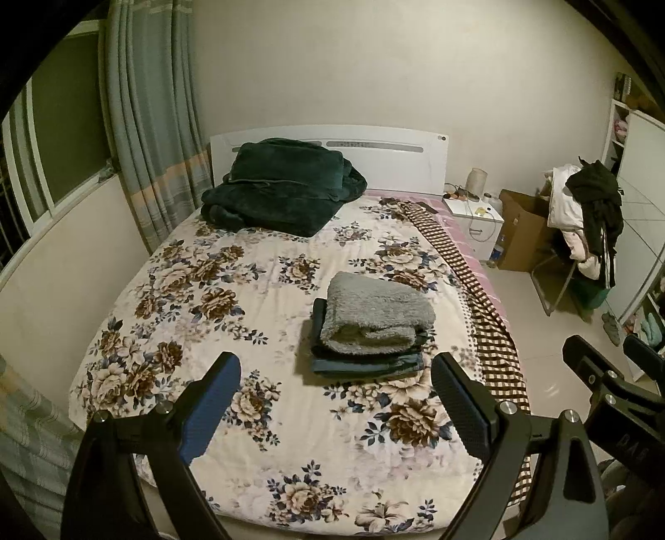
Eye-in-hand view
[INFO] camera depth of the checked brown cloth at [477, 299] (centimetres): 82.1
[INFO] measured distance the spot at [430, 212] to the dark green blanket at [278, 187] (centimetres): 85.2
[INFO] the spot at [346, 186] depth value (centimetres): 142.7
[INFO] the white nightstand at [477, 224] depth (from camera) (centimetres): 146.6
